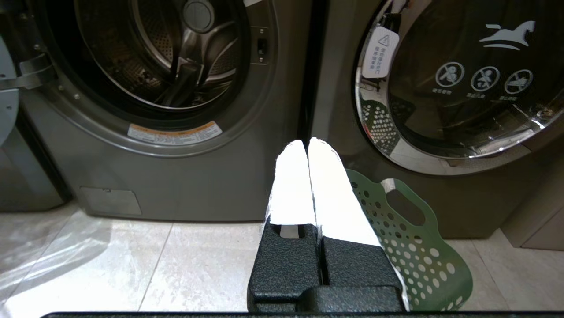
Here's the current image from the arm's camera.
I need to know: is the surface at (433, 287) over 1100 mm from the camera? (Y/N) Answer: N.
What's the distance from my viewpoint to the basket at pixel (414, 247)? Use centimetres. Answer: 62.0 cm.
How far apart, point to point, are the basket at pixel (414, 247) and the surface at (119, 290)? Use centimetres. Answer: 73.7 cm.
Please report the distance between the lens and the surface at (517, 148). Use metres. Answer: 0.676 m.
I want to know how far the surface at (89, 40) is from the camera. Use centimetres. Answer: 71.2 cm.
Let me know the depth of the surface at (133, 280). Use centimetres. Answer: 75.8 cm.
